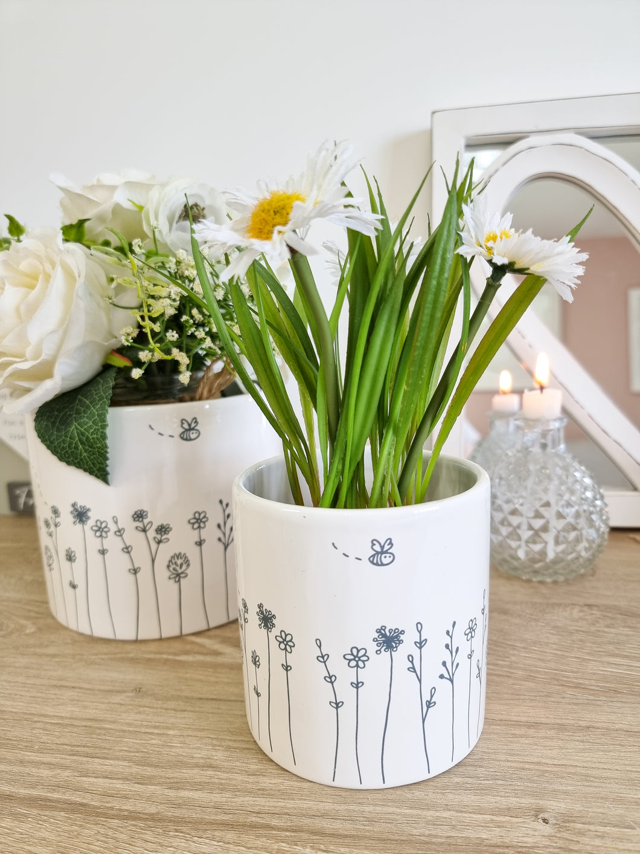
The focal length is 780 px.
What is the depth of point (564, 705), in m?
0.414
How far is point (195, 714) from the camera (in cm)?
41.8
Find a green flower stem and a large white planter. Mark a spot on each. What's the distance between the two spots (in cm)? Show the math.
Green flower stem: at (445, 384), depth ≈ 37.1 cm
Large white planter: at (363, 628), depth ≈ 34.0 cm
Offset in the image plane ≈ 11.6 cm
Depth offset = 37.1 - 34.0 = 3.1 cm
Straight-line distance = sqrt(offset in the image plane^2 + depth offset^2) = sqrt(11.6^2 + 3.1^2) = 12.0 cm
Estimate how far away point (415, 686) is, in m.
0.346
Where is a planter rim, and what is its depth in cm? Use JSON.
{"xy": [359, 511], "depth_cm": 33.7}
